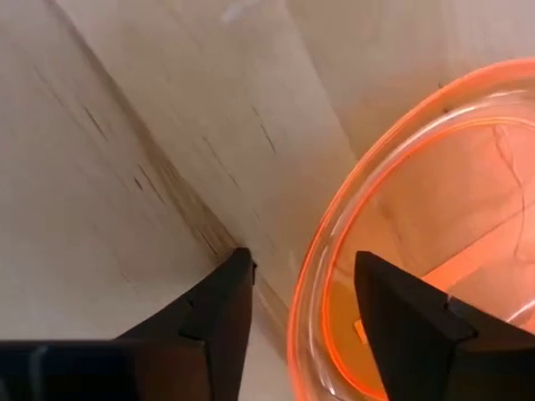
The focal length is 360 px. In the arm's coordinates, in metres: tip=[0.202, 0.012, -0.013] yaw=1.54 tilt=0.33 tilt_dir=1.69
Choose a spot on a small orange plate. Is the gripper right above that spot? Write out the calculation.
Small orange plate: pixel (456, 212)
Going straight down, the gripper lands at: (301, 254)
Gap right in the image ≈ 0.062 m
Gap up in the image ≈ 0.008 m
Image right, in the arm's axes = (cos(yaw), sin(yaw)) = (cos(1.54), sin(1.54)) = (0.031, 1.000)
Image up, in the arm's axes = (-sin(yaw), cos(yaw)) = (-1.000, 0.031)
Move = gap right × image right + gap up × image up = 0.062 × (0.031, 1.000) + 0.008 × (-1.000, 0.031) = (-0.006, 0.062) m
Target = tip + move = (0.202, 0.012) + (-0.006, 0.062) = (0.196, 0.074) m
Distance to move = √((-0.006)² + 0.062²) = 0.062 m
Lined up (within 0.02 m)? 0.062 ≥ 0.02, so no
